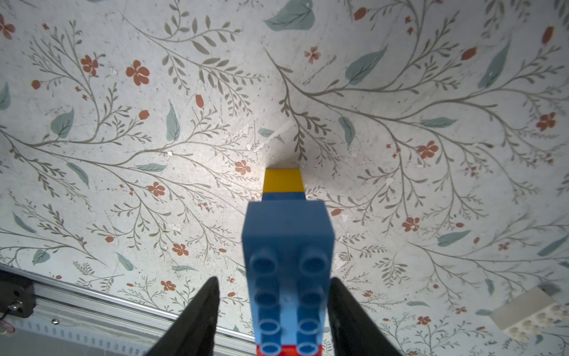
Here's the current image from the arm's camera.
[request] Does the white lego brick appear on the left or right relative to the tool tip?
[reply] Right
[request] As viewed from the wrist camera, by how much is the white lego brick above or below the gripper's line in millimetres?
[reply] Down 181mm
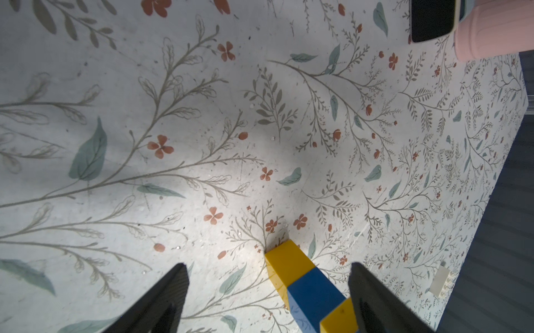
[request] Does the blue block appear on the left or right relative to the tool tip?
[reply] Right
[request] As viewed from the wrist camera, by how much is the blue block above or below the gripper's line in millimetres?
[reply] Down 56mm
